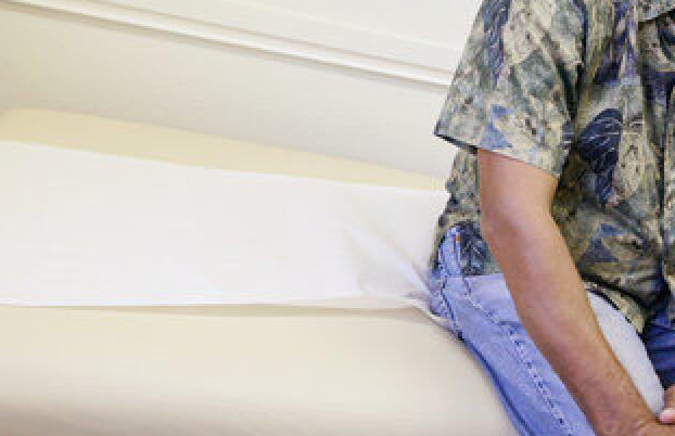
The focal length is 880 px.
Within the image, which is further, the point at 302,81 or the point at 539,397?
the point at 302,81

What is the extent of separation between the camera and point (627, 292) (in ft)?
4.44

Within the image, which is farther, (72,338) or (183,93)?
(183,93)

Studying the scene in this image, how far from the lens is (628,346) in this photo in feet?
4.07

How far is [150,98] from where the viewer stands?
199 cm

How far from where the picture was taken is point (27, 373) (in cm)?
119

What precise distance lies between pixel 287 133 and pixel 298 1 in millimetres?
309

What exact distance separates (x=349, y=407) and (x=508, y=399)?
0.23 m

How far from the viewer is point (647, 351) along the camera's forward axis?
143 cm

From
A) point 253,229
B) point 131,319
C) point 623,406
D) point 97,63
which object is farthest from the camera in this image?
point 97,63

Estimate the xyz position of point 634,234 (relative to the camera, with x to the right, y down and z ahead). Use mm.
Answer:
(454, 28, 1310)

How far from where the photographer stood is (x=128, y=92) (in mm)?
1974

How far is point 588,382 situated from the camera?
1126mm

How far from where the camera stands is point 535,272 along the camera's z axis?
116 centimetres

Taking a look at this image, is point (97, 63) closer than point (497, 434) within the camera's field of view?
No

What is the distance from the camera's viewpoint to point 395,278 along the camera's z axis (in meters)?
1.55

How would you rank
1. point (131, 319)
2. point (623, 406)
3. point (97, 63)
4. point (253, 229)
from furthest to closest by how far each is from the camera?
point (97, 63)
point (253, 229)
point (131, 319)
point (623, 406)

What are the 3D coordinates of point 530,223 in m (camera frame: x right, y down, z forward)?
(0.26, 0.01, 1.16)

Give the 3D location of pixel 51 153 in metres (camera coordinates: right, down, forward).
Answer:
(-0.51, -0.12, 1.68)

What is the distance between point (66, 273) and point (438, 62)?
987 millimetres

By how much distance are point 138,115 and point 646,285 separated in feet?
3.85

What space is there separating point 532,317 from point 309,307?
39 centimetres

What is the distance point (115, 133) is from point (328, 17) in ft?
1.70
